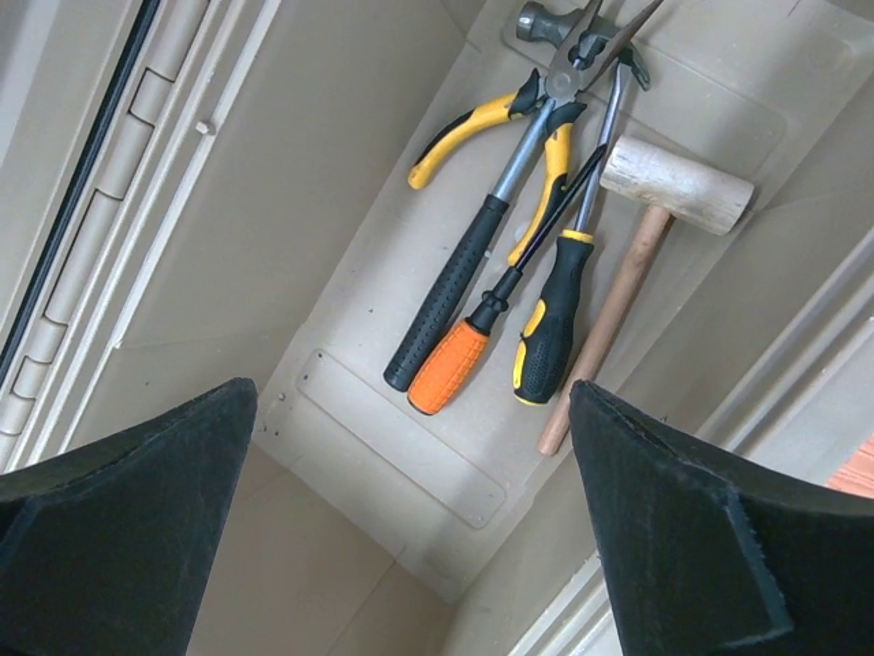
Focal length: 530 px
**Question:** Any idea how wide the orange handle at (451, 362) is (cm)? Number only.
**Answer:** 2.7

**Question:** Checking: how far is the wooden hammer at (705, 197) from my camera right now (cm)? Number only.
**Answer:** 26.9

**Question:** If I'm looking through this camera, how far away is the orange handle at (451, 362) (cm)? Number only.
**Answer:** 32.0

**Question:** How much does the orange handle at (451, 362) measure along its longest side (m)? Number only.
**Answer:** 0.062

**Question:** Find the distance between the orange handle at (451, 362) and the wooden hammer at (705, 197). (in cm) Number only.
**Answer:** 16.3

